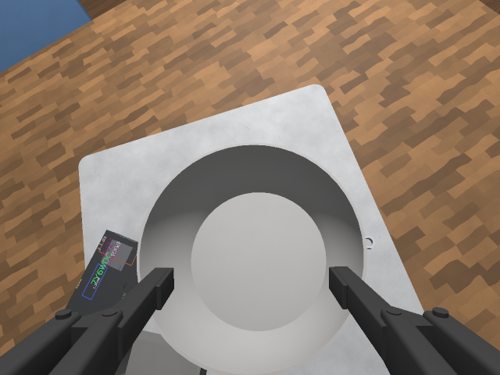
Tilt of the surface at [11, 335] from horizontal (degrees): 0°
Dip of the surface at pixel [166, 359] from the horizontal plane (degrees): 0°
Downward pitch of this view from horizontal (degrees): 69°
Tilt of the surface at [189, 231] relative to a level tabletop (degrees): 62°
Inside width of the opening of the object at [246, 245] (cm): 19.7 cm
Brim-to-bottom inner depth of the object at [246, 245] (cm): 7.7 cm
